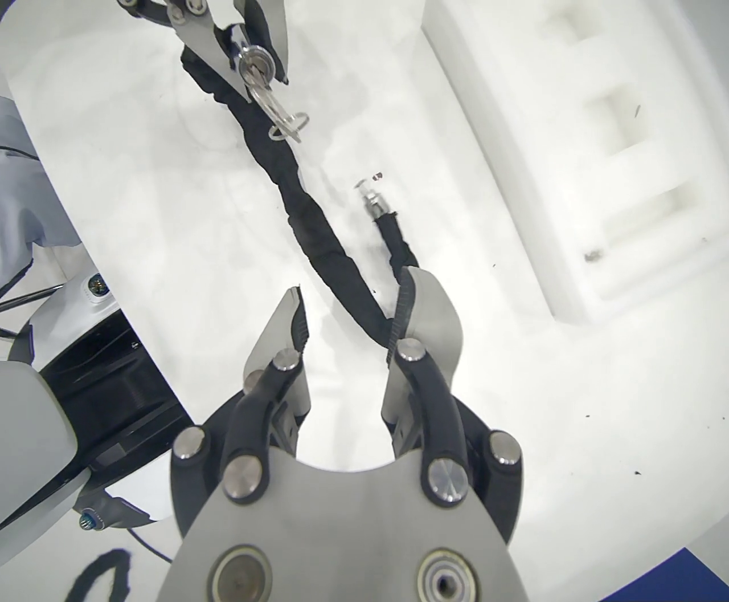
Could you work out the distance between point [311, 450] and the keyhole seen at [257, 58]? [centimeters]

30.8

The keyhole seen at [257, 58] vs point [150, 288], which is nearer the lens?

keyhole seen at [257, 58]

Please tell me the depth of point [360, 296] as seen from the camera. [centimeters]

24.8

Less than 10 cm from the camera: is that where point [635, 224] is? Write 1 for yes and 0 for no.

0

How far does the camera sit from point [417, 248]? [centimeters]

24.9

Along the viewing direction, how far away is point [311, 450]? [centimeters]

26.5

